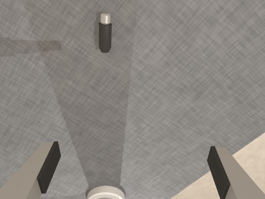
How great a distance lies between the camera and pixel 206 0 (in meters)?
0.30

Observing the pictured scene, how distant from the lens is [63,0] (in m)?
0.30

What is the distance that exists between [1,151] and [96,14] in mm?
333

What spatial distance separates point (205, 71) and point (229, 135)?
0.16 meters

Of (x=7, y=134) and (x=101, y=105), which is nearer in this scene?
(x=101, y=105)

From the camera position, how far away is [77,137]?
0.43m

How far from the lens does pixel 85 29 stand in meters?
0.32

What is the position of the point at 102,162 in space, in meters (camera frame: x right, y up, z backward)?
(-0.063, -0.133, -0.465)

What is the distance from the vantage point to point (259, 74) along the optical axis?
367mm

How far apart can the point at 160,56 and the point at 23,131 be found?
0.29 m

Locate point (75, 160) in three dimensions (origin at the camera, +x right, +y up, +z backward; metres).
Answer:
(-0.118, -0.126, -0.459)

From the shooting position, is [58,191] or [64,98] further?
[58,191]

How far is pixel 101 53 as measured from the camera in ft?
1.11

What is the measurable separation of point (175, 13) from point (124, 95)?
152 millimetres

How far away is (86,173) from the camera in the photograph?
0.48 m

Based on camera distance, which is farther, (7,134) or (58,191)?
(58,191)

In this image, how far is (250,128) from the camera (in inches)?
16.89
